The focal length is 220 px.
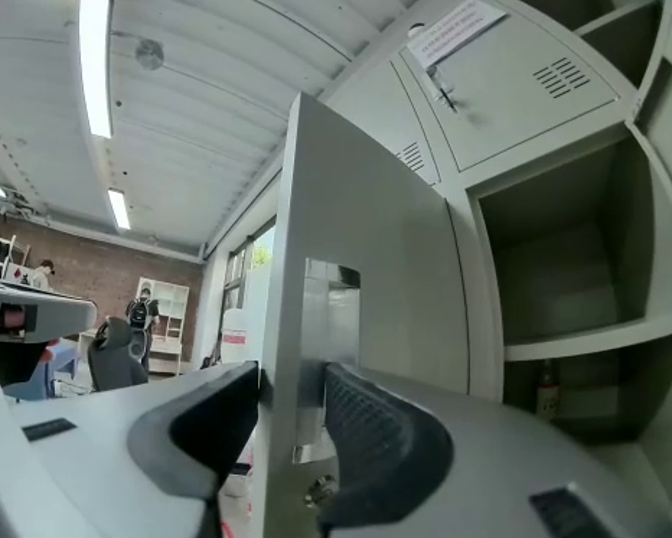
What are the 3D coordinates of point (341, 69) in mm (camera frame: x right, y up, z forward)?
(98, 1428, 1242)

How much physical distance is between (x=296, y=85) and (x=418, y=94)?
150.0cm

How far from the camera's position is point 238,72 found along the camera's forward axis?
1136 mm

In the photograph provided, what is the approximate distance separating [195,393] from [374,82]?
683mm

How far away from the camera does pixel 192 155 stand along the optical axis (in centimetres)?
180.6

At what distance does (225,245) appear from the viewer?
3500 millimetres

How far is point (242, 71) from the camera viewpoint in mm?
1134

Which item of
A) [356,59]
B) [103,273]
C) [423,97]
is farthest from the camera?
[103,273]

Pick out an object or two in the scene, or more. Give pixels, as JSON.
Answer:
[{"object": "small shiny latch plate", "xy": [326, 318]}, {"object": "door", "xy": [374, 244]}]

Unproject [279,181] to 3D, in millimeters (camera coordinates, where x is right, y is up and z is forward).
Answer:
(-542, 868, 1983)

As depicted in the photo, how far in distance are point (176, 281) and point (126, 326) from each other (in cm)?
339.4

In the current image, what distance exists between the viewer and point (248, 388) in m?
0.09

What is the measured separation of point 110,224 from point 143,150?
8.118ft

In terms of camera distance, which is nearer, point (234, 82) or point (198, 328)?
point (234, 82)

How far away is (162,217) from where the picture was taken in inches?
111.52

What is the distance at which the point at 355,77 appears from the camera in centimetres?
116.3

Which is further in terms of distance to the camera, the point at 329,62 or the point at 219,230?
the point at 219,230

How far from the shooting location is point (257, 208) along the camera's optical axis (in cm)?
242.2
